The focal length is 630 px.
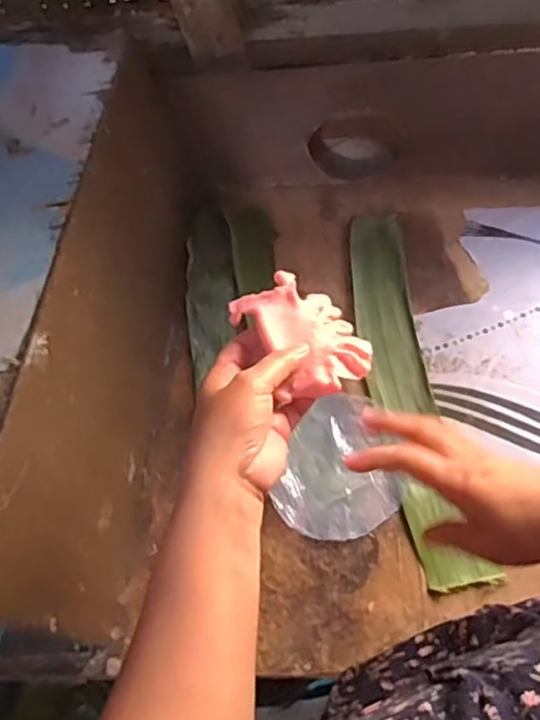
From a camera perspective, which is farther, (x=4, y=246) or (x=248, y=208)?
(x=248, y=208)

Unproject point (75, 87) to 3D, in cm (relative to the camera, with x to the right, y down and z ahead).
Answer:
(-18.3, -26.3, 60.9)

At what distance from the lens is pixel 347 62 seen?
74.6 centimetres

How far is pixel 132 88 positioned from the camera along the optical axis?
637 mm

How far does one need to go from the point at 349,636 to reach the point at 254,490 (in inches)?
9.84

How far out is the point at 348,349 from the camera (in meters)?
0.450

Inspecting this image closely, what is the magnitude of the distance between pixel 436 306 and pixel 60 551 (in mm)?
429

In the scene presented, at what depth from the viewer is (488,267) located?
27.95 inches

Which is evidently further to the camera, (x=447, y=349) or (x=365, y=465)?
(x=447, y=349)

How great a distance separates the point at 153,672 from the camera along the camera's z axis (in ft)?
1.141

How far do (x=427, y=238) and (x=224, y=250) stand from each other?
0.250 m

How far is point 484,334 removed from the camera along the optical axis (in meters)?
0.672

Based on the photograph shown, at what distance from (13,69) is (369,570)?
587 millimetres

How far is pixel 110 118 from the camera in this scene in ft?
1.948

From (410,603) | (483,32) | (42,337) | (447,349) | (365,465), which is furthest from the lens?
(483,32)

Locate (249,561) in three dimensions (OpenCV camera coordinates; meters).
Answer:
(-0.008, 0.111, 0.386)

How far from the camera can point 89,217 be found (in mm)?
557

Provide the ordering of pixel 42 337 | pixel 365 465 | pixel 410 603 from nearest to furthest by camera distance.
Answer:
pixel 365 465, pixel 42 337, pixel 410 603

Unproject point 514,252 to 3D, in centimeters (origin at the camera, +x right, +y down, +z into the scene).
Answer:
(29.4, -12.9, 71.9)

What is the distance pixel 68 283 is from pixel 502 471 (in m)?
0.356

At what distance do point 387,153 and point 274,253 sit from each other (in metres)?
0.222

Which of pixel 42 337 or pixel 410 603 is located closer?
pixel 42 337

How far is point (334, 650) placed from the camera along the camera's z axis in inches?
22.45
